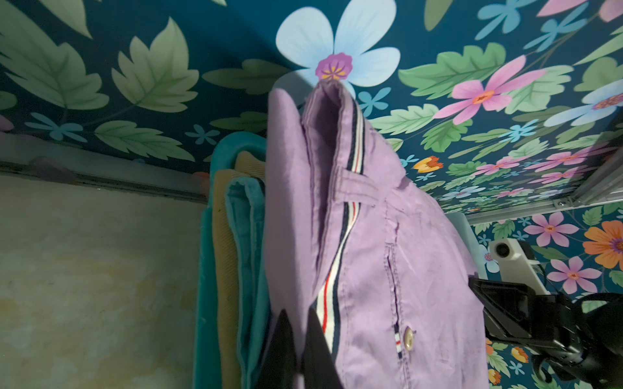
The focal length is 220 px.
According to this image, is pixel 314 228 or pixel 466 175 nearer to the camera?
pixel 314 228

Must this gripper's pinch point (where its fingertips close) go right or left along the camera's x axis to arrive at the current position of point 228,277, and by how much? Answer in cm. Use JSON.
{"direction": "left", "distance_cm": 3.9}

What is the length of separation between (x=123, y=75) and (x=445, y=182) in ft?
1.568

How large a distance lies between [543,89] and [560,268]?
787 millimetres

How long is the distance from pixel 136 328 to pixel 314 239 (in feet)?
0.572

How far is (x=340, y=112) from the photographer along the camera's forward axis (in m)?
0.118

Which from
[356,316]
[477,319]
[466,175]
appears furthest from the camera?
[466,175]

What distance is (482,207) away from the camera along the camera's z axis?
687mm

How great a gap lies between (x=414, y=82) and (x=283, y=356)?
18.6cm

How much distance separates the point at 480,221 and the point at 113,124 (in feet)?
3.287

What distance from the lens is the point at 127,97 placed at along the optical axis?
0.144 m

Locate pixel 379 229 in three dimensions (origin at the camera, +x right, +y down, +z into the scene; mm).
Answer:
(59, 26, 171)

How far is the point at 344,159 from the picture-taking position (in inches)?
4.70

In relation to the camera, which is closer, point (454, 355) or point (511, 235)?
point (454, 355)

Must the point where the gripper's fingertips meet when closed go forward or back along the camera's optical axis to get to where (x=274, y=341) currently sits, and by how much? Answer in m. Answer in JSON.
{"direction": "back", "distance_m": 0.022}

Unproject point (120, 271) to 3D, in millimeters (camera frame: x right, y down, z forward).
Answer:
(-148, 58, 176)

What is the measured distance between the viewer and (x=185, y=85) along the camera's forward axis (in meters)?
0.142

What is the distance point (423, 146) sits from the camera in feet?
0.871

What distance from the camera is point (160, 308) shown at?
0.189 m

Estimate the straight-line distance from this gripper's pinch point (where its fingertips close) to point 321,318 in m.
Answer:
0.024

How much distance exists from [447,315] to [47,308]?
32.5 centimetres

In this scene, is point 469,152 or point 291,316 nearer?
point 291,316

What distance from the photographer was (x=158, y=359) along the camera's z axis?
0.585 ft

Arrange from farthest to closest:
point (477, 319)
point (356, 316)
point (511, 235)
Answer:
point (511, 235) → point (477, 319) → point (356, 316)

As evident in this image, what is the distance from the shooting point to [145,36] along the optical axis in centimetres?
11.1

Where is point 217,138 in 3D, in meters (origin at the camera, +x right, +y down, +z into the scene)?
(-0.078, -0.048, 0.197)

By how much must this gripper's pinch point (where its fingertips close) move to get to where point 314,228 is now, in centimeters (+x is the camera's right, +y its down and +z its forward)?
(0.5, -3.5, 1.1)
